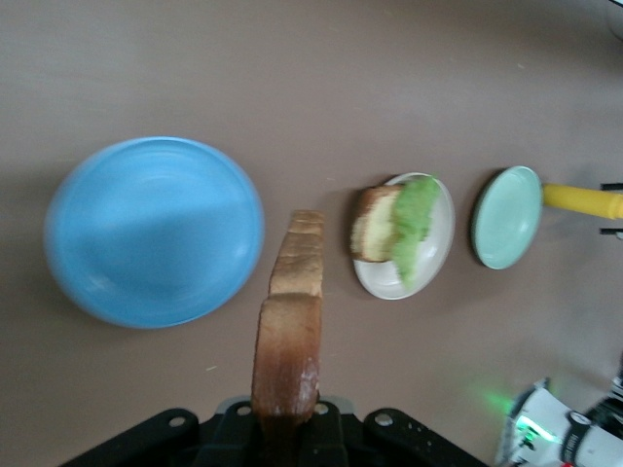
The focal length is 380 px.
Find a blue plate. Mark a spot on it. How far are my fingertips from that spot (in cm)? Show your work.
Where the fingertips would meet: pixel (291, 380), depth ~ 16.4 cm
Blue plate: pixel (154, 224), depth ~ 38.7 cm
Forward = object depth - fingertip depth = 38.7 - 16.4 = 22.3 cm
Right of the fingertips ~ -15.5 cm
Down from the fingertips ~ -7.6 cm
Total distance = sqrt(forward**2 + right**2 + down**2) = sqrt(22.3**2 + (-15.5)**2 + (-7.6)**2) = 28.2 cm
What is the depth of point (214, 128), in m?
0.404
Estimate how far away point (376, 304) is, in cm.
61.3
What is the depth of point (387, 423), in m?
0.107
